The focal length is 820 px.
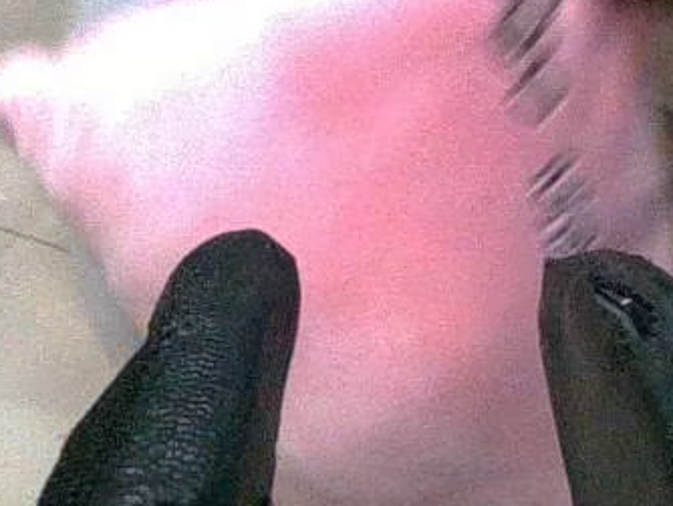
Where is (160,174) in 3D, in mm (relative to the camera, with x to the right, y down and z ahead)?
(-71, -32, 334)

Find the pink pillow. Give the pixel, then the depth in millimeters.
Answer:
(383,196), 290 millimeters

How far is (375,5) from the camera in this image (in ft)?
0.875

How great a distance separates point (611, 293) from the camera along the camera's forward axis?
3.30 inches

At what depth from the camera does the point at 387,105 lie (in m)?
0.278

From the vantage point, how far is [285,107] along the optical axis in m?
0.299

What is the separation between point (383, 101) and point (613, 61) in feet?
0.249

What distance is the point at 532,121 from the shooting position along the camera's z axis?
0.267 metres

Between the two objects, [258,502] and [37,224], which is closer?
[258,502]

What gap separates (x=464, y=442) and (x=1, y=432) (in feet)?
1.715

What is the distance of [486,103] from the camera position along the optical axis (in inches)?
10.51

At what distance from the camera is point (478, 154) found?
275 millimetres

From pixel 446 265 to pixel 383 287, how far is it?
0.081 feet

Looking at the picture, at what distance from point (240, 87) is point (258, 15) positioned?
2.8cm

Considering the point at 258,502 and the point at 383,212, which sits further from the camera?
the point at 383,212

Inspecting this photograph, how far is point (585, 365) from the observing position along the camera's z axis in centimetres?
8.5

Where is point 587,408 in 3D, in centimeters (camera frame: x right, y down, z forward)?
(2.6, 1.6, 8.4)

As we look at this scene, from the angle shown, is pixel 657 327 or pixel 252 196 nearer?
pixel 657 327
